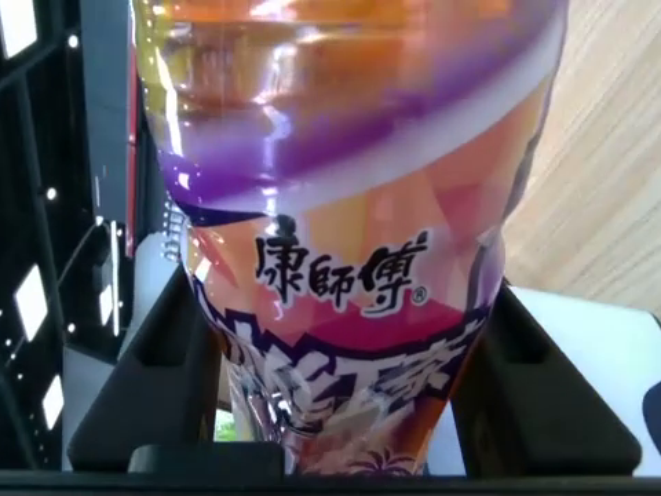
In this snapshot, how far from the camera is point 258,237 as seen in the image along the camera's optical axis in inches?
2.53

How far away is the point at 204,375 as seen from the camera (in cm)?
8.0

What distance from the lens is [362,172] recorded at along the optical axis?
0.190 ft

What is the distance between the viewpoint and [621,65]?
0.243 metres

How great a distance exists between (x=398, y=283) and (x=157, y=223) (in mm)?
2658

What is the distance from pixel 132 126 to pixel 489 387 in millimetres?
2439

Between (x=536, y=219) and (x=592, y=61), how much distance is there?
93 millimetres

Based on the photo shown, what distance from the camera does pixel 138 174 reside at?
2360 millimetres

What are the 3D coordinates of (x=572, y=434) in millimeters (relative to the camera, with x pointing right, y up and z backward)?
(36, -28, -70)

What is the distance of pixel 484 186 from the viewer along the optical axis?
6.4 centimetres

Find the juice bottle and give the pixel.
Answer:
(353, 262)

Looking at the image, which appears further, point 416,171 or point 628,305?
point 628,305

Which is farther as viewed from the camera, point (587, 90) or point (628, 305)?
point (587, 90)

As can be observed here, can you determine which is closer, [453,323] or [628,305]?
[453,323]

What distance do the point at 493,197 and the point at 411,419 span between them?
0.047 metres

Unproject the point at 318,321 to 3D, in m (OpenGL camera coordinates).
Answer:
(-0.002, -0.011, -0.070)

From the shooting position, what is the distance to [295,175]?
0.191ft

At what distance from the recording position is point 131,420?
2.67 inches
